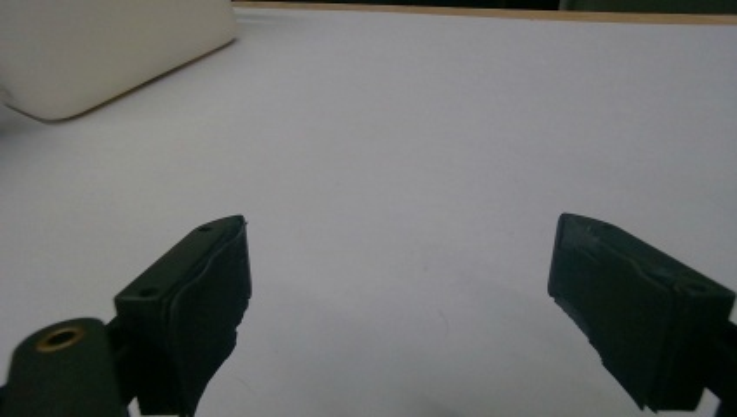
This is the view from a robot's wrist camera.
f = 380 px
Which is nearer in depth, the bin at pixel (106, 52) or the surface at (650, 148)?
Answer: surface at (650, 148)
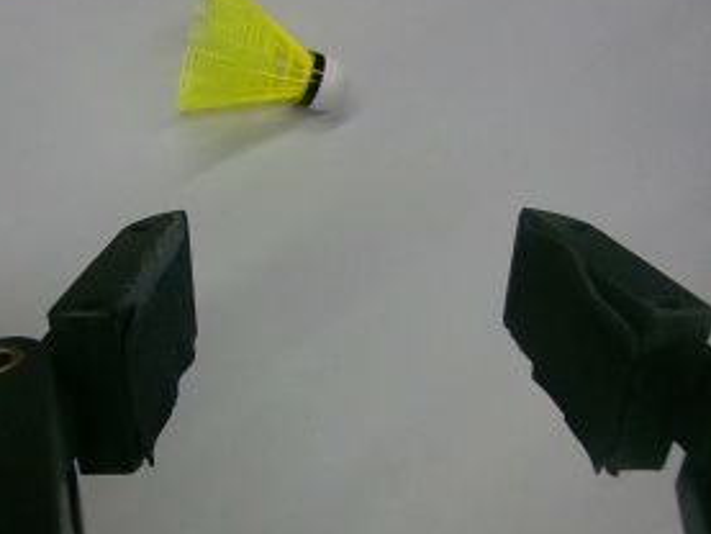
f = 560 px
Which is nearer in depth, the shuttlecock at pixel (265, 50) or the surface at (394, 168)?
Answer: shuttlecock at pixel (265, 50)
